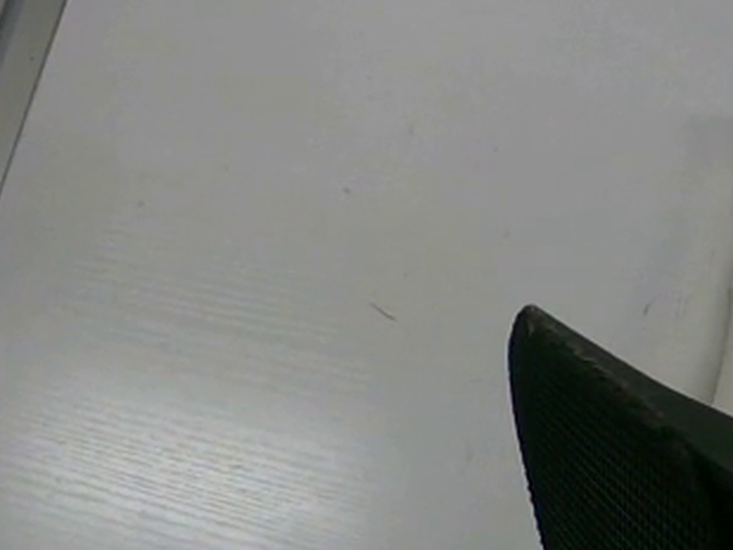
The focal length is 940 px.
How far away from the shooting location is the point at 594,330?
41.1 centimetres

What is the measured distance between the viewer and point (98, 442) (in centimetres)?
36.6

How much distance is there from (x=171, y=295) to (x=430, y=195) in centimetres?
12.3

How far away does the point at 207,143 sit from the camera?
41.2cm

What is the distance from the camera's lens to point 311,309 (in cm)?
39.6

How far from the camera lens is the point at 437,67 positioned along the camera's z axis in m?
0.441

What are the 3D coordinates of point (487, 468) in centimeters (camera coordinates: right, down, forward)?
(4.8, 7.7, 38.6)

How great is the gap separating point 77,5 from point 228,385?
0.195m

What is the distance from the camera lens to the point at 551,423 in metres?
0.128

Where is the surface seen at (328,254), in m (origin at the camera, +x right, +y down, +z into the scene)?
(-0.017, -0.009, 0.404)

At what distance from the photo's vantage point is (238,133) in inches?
16.37

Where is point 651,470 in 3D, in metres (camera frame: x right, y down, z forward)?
(0.028, 0.019, 0.096)

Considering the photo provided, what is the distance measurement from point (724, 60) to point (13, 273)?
0.349m

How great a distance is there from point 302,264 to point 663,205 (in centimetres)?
16.7

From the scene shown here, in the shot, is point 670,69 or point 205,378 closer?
point 205,378

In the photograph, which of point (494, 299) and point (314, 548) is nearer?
point (314, 548)

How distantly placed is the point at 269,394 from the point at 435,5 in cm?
20.6

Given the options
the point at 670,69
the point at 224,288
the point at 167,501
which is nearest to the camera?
the point at 167,501

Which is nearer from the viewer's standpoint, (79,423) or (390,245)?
(79,423)

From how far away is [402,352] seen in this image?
395 mm

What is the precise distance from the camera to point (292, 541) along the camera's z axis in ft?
1.200

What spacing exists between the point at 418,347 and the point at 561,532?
0.895ft

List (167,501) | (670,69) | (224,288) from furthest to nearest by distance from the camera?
1. (670,69)
2. (224,288)
3. (167,501)
